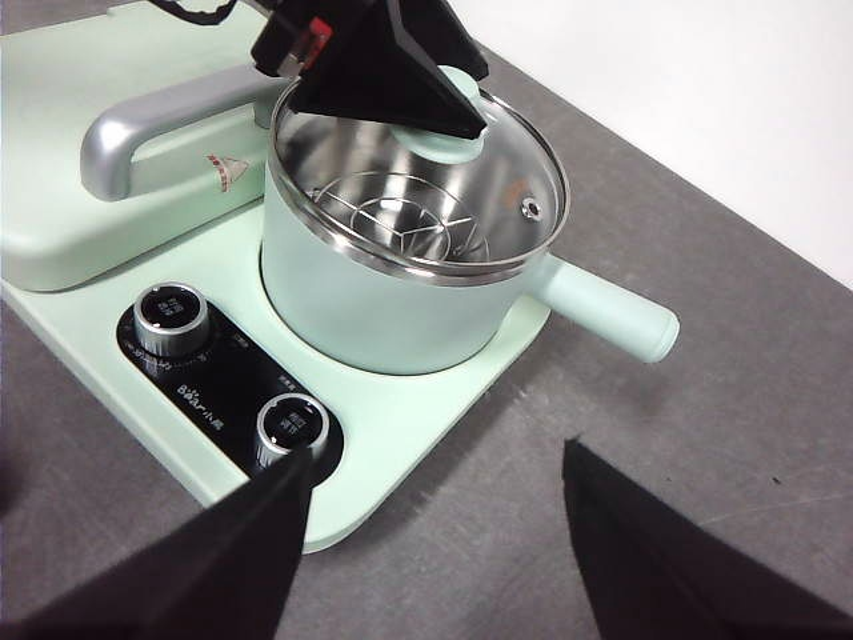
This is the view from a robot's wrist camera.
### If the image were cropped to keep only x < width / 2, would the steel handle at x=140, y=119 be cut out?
No.

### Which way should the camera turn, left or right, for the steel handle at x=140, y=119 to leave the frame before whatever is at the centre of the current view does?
Right.

